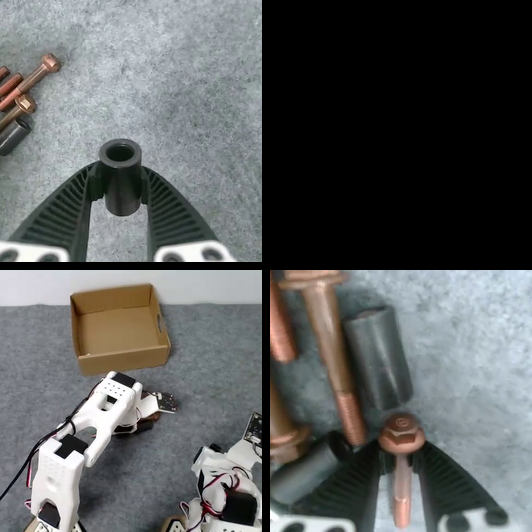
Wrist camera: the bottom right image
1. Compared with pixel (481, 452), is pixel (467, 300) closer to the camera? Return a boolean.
true
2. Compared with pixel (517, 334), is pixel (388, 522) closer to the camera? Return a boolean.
false
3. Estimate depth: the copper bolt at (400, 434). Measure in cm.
9.9 centimetres
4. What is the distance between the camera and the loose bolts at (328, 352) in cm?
8.4 centimetres
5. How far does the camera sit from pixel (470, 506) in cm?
8.1 centimetres
